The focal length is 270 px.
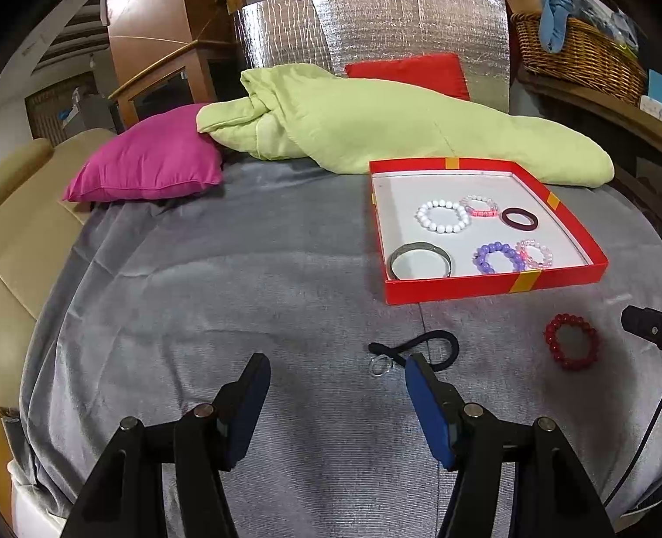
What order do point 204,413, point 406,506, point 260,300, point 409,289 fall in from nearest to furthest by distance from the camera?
point 204,413 < point 406,506 < point 409,289 < point 260,300

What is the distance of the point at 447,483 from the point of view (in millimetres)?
116

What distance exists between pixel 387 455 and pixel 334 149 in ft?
1.39

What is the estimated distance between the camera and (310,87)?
40.8cm

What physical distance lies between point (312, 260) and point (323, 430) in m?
0.18

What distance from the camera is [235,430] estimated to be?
6.7 cm

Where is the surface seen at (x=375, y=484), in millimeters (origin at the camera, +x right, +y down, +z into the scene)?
(28, 134, 126)

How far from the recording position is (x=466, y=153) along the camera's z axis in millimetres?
386

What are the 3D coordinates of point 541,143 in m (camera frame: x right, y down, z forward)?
(0.384, -0.243, 0.340)

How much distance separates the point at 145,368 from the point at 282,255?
201 mm

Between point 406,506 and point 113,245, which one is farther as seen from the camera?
point 113,245

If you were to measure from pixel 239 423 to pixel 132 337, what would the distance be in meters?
0.28

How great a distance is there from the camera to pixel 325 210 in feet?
1.22

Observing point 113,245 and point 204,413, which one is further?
point 113,245

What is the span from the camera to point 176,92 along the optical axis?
26.64 inches

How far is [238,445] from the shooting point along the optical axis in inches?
2.59

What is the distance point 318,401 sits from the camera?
174 millimetres
